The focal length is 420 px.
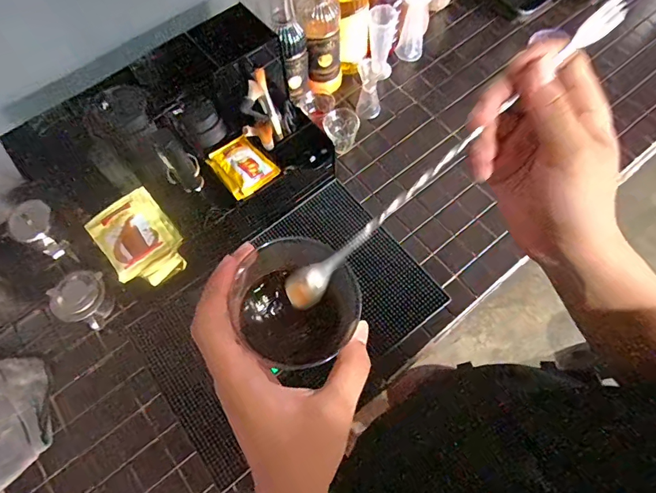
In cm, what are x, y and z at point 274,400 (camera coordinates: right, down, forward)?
(-3.1, 9.0, 24.3)

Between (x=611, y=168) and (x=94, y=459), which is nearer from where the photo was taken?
(x=611, y=168)

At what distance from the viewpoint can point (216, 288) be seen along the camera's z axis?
0.812 feet

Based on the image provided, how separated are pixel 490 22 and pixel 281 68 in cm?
56.4

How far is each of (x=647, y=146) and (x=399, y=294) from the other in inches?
21.58

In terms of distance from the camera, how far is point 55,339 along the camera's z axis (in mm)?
674

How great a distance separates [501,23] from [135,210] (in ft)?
2.851

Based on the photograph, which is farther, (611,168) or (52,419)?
(52,419)

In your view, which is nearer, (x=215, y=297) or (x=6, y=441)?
(x=215, y=297)

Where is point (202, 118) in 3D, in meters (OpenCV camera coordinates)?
(-0.198, -0.201, 0.655)

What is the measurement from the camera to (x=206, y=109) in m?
0.656

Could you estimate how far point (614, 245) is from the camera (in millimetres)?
265

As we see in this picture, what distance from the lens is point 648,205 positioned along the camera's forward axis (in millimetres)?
1507

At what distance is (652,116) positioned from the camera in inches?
30.62

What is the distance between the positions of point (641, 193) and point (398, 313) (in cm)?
134.1

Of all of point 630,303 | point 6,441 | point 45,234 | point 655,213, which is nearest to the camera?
point 630,303

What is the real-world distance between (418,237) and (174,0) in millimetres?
640

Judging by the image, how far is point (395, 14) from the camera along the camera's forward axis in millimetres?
764

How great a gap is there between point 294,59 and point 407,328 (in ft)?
1.594

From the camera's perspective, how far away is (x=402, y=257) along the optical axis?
0.679m

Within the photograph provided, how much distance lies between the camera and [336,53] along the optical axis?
762 mm

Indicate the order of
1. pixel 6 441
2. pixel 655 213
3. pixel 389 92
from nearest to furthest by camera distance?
pixel 6 441 → pixel 389 92 → pixel 655 213

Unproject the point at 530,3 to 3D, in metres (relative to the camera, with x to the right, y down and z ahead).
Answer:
(0.434, -0.520, 0.895)
